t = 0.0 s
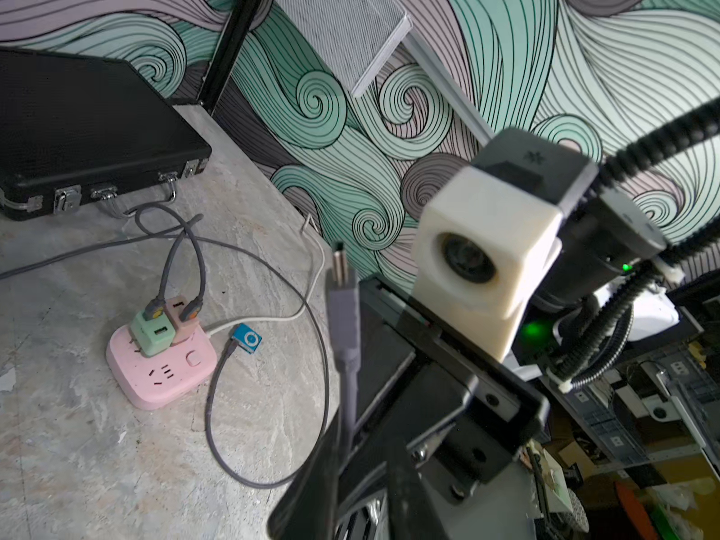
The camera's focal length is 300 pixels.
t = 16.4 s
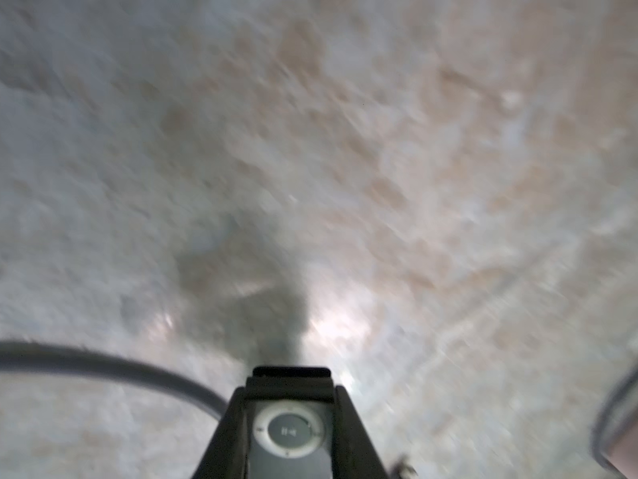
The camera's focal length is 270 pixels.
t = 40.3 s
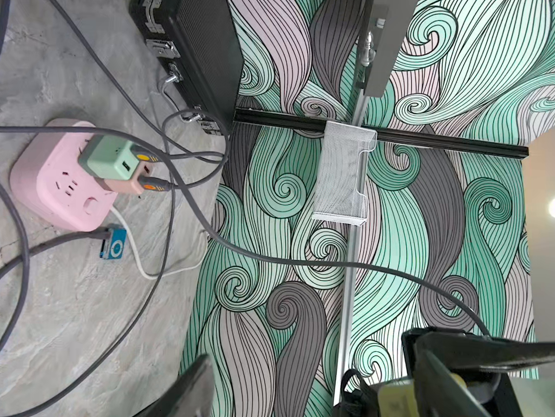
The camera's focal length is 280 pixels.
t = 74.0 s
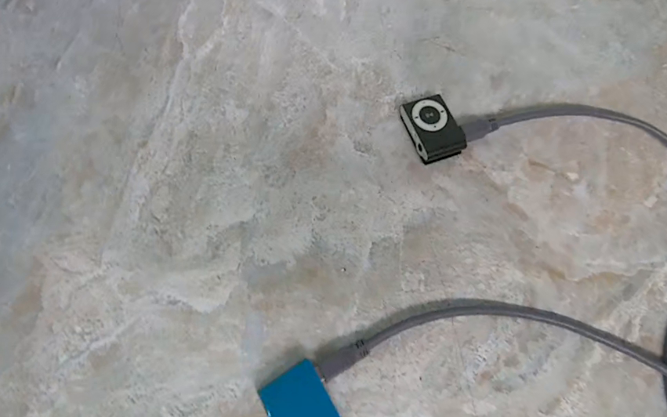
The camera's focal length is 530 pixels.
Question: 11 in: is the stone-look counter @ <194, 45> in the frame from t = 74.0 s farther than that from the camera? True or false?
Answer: True

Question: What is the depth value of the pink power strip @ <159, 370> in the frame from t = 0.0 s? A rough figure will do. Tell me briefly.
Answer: 14 in.

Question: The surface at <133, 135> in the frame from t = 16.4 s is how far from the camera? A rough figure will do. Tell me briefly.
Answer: Maybe 3 in.

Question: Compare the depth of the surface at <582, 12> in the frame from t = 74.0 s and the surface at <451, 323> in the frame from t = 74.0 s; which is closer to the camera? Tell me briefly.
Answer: The surface at <451, 323> in the frame from t = 74.0 s is closer.

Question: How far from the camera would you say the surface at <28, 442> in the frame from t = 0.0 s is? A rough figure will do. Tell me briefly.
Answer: About 11 in.

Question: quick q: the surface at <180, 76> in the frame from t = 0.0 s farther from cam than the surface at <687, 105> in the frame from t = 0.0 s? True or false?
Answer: True

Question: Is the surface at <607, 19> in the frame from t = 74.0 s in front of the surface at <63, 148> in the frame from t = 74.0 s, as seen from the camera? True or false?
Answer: False

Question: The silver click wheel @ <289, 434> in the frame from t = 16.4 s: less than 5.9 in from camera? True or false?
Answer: True

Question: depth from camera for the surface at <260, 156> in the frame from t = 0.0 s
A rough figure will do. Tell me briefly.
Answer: About 31 in from the camera.

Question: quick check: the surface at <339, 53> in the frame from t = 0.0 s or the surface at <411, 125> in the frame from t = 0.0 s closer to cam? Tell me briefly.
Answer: Looks like the surface at <339, 53> in the frame from t = 0.0 s.

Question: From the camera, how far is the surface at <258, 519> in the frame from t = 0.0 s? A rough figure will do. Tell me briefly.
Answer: Approximately 14 in.

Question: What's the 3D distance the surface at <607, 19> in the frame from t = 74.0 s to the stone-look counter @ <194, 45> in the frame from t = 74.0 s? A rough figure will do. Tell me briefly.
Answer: Somewhere around 12 in.

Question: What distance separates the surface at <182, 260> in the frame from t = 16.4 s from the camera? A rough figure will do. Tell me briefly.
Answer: It's roughly 3 in from the lens.

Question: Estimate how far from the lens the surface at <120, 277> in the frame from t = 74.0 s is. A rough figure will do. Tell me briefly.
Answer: 12 in from the camera.

